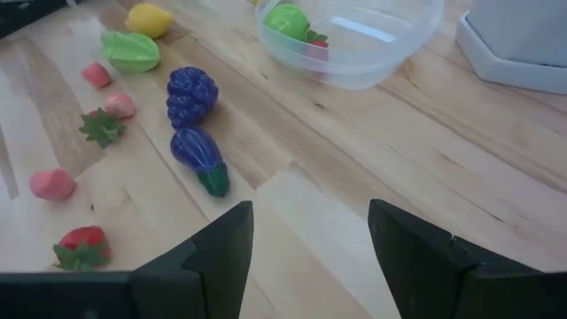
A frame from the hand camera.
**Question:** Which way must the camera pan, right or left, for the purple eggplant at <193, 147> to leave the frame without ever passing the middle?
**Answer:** right

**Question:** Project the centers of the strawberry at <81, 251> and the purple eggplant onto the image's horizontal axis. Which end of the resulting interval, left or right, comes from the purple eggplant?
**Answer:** right

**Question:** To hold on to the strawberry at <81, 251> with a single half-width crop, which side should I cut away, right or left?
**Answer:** right

